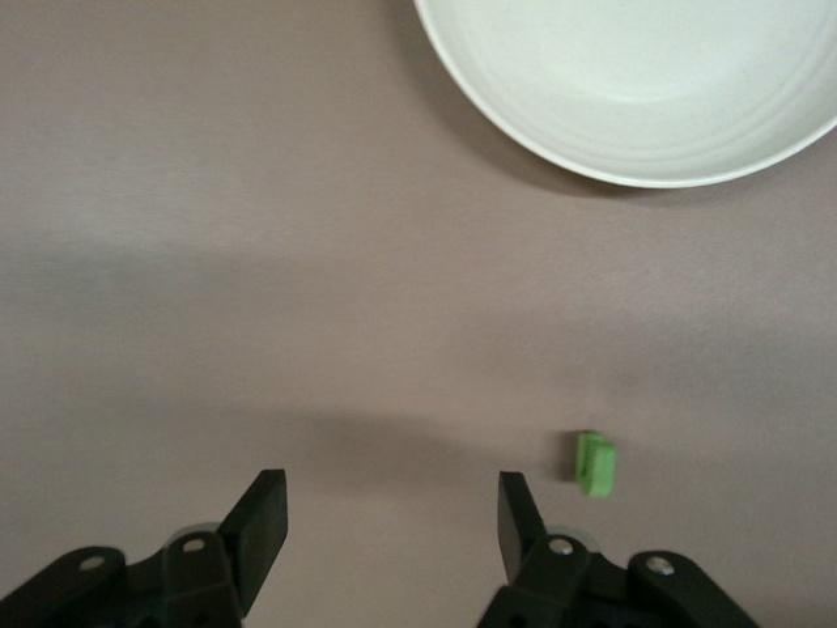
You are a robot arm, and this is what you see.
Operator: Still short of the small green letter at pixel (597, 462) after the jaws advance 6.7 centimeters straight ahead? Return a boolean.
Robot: False
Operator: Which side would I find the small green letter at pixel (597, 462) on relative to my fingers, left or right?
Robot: Easy: right.
